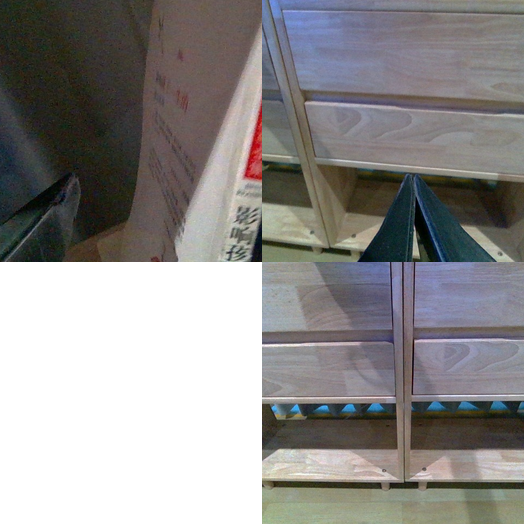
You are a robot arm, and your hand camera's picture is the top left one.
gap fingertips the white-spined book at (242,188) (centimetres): 2.9
